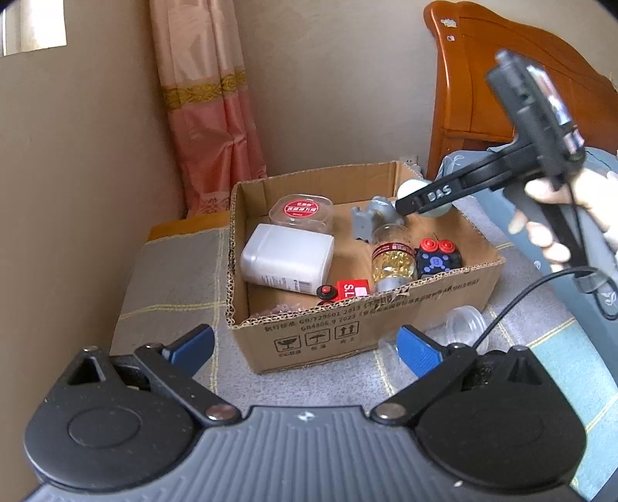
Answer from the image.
How far from the grey elephant toy @ x=373, y=222 is the white jug @ x=288, y=259? A rough figure will do.
=> 12 cm
How far from point x=479, y=57 is the red lid @ x=301, y=209? A rough figure will do.
=> 101 cm
How far from the grey blanket @ x=174, y=278 is point x=93, y=198? A rough figure will do.
=> 20 cm
How far from point x=271, y=14 is point x=148, y=322? A rough figure will do.
=> 99 cm
